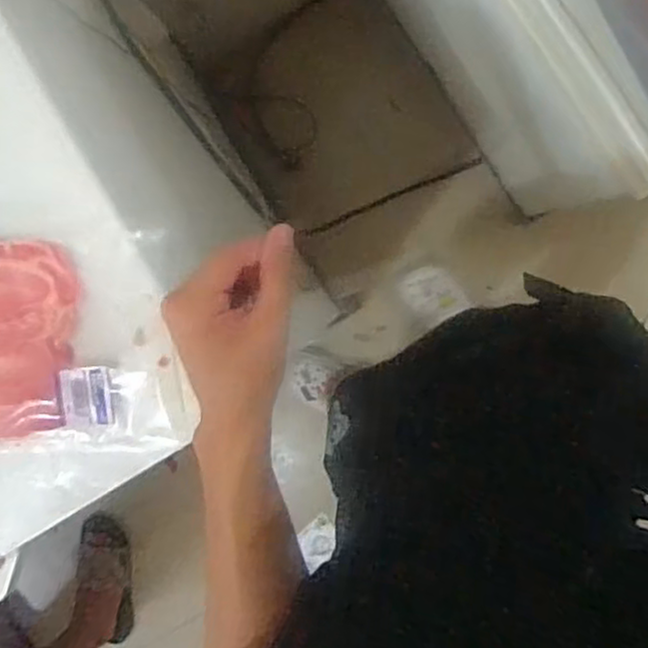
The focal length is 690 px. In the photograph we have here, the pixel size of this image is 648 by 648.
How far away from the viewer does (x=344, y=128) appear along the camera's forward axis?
161.1 centimetres

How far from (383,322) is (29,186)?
1.180 meters

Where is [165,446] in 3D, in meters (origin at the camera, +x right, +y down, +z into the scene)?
(-0.144, 0.107, 0.649)

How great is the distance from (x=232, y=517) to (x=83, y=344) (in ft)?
0.770

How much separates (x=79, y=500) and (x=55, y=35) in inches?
18.34

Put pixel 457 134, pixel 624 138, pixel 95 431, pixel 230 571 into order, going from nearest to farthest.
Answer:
pixel 230 571 → pixel 624 138 → pixel 95 431 → pixel 457 134

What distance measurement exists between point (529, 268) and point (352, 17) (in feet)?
2.303

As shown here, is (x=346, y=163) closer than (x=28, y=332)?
No

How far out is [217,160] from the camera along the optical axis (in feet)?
3.621

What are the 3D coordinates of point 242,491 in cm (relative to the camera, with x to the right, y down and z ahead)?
(-5.4, 10.7, 47.6)

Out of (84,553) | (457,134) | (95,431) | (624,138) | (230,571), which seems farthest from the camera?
(84,553)

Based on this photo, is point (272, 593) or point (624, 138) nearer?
point (272, 593)

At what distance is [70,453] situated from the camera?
25.22 inches

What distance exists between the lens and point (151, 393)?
0.615 metres

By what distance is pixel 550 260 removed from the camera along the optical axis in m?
1.525

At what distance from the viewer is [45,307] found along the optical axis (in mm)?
616

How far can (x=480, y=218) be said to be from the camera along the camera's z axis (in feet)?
5.223

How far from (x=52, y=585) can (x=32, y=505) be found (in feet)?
4.038

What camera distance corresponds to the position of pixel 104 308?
61.0 centimetres

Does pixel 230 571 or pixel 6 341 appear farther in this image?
pixel 6 341

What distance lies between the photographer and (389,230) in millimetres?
1656

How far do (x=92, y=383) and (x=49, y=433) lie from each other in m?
0.071

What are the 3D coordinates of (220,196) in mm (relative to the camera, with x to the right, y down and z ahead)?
(-159, -199, 1037)
